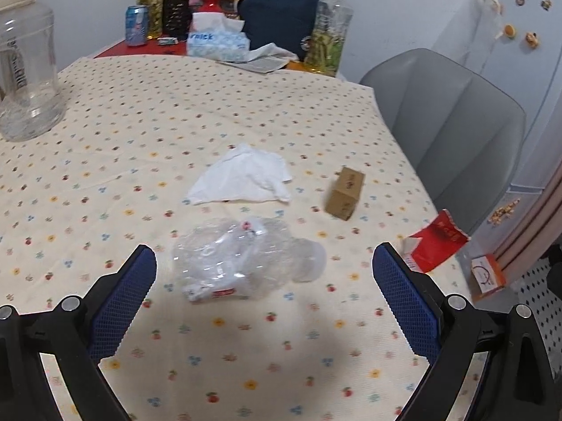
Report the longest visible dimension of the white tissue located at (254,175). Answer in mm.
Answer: 89
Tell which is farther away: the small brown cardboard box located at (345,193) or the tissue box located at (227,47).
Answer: tissue box
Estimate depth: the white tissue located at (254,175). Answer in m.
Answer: 0.270
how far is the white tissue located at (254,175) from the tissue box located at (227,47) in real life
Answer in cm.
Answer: 39.9
